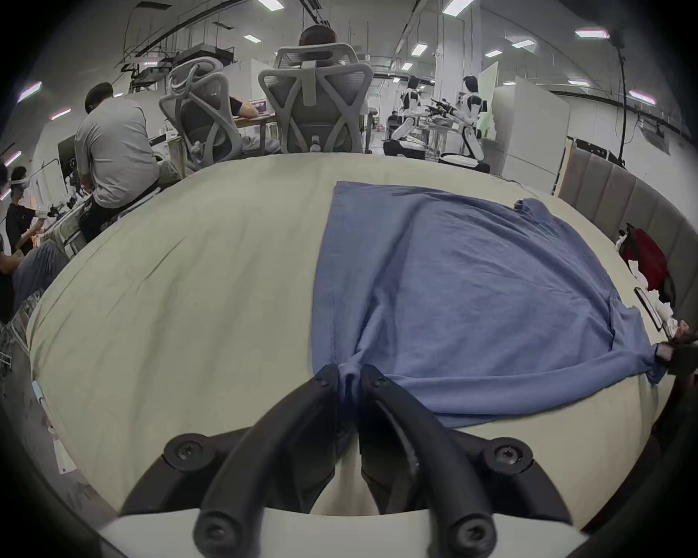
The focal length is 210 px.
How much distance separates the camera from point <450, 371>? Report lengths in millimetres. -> 134 mm.
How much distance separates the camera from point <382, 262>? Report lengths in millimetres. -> 227 mm.
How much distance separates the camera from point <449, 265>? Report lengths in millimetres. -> 225 mm.
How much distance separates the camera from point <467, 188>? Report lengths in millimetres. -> 537 mm.
